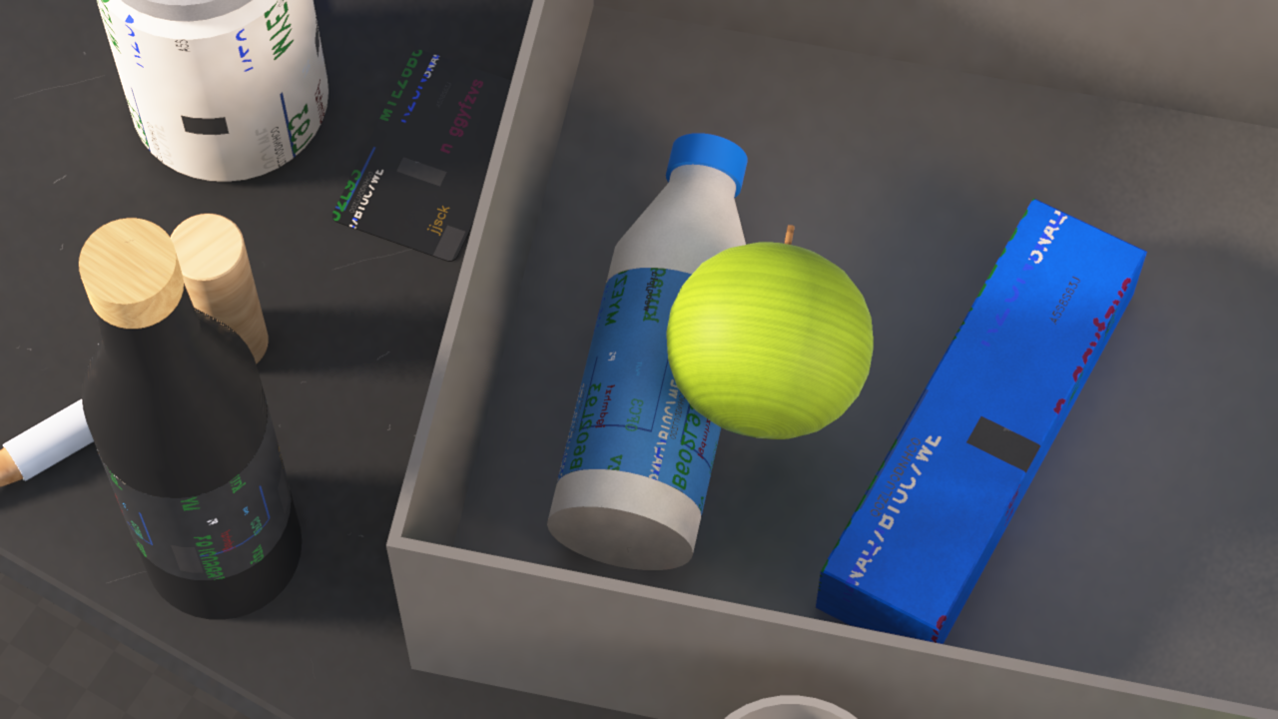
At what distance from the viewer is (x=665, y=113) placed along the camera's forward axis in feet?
3.974

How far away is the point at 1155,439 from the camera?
1147mm

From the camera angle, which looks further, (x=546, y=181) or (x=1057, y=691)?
(x=546, y=181)

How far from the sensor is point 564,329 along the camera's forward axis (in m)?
1.169

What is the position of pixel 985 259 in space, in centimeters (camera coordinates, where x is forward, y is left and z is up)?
(118.2, -13.7, 4.0)

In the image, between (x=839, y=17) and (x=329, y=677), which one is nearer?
(x=329, y=677)

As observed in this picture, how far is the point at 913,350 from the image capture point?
3.820ft

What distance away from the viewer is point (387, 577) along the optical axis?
112.6 centimetres

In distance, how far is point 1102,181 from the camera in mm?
1197

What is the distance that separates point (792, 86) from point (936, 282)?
0.105m

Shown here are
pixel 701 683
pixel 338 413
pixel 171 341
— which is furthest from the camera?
pixel 338 413

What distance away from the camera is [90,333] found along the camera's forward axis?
1172 millimetres

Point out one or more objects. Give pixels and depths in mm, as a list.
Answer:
- card (427, 157): 1205 mm

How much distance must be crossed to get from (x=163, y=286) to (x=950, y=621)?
1.097 ft

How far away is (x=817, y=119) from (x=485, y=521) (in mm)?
219

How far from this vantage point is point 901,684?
1017mm

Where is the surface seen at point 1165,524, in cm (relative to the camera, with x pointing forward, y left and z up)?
(113.2, -19.9, -6.3)

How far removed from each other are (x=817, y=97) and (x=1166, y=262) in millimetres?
156
